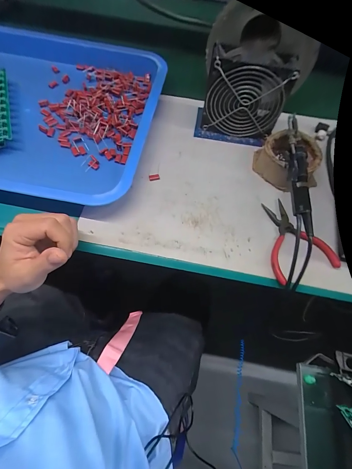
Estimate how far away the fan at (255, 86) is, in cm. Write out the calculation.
Edge pixels: (211, 61), (297, 79)
Real size across the line of sight ≈ 14.0 cm
Size in the image = sqrt((297 - 211)^2 + (79 - 61)^2) = 88 px
Focal length ≈ 250 px
Distance = focal length * real size / size in the image = 250 * 14.0 / 88 = 39.8 cm
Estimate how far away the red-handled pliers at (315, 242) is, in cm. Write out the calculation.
Edge pixels: (261, 204), (286, 282)
Real size across the line of sight ≈ 11.6 cm
Size in the image = sqrt((286 - 261)^2 + (282 - 204)^2) = 82 px
Distance = focal length * real size / size in the image = 250 * 11.6 / 82 = 35.4 cm
